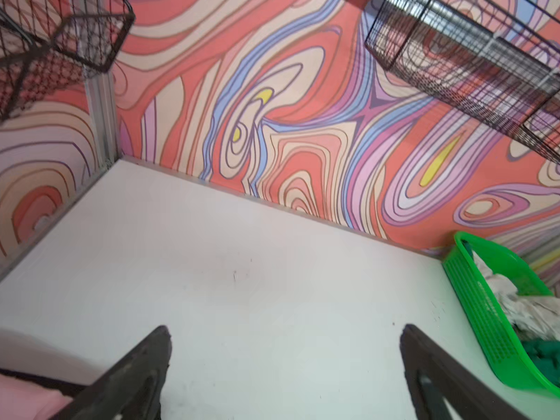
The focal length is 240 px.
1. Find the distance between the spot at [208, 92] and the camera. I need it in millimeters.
483 mm from the camera.
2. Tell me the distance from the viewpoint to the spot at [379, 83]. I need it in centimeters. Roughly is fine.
Around 46 cm.
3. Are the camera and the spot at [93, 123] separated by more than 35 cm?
yes
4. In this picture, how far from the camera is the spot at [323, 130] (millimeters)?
525 mm.
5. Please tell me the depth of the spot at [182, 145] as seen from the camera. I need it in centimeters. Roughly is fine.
The camera is 56 cm from the spot at [182, 145].
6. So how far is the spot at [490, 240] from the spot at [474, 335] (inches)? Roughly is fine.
That's roughly 12 in.
